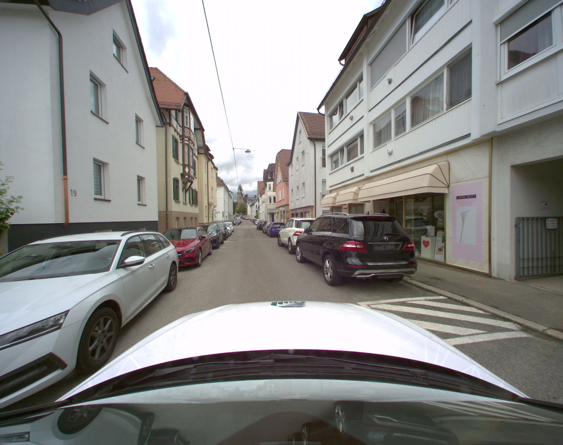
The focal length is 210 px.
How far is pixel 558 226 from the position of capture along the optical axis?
17.0ft

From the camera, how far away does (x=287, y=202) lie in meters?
31.3

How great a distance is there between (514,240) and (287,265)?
232 inches

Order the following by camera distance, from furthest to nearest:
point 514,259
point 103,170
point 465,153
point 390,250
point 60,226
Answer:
point 103,170 > point 60,226 > point 465,153 > point 514,259 > point 390,250

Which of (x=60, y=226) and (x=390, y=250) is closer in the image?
(x=390, y=250)

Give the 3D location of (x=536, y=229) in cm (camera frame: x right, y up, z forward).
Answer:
(602, -20, 505)

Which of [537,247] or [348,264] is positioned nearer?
[348,264]

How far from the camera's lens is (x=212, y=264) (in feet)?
25.9

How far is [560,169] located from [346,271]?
5.98 meters

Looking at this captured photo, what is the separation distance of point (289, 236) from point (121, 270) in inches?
303

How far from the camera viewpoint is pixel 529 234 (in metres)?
4.95

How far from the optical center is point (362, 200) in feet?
30.4

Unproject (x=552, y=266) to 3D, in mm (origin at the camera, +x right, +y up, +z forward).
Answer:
(6382, -1073, 5042)

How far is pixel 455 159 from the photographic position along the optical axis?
234 inches

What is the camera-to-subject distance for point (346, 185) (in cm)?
1241

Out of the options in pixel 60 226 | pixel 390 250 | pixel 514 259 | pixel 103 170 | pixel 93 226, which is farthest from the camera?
pixel 103 170

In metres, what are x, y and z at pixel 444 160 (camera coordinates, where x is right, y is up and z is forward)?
(4.75, 1.80, 6.29)

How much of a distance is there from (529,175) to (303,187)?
701 inches

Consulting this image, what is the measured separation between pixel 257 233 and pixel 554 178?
892 inches

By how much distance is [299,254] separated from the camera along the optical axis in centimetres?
804

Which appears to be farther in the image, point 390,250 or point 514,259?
point 514,259

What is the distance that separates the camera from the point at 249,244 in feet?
46.2

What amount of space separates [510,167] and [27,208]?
12.3 m
